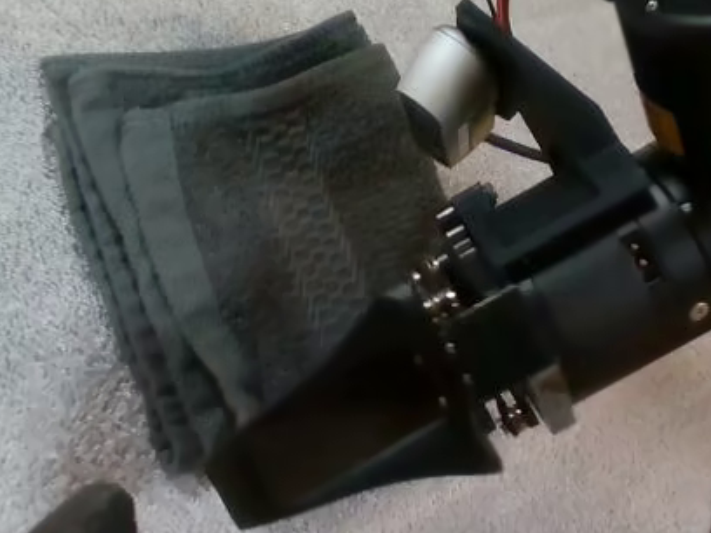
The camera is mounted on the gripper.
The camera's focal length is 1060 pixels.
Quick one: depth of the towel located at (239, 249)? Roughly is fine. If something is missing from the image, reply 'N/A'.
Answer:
From where the picture was taken, the towel located at (239, 249) is about 0.36 m away.
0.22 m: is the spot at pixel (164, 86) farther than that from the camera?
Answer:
Yes
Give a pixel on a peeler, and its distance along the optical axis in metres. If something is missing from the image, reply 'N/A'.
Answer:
N/A
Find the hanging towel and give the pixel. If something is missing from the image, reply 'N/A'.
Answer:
N/A
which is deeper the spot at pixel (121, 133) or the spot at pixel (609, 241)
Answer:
Depth comparison of the spot at pixel (121, 133) and the spot at pixel (609, 241): the farther is the spot at pixel (121, 133).
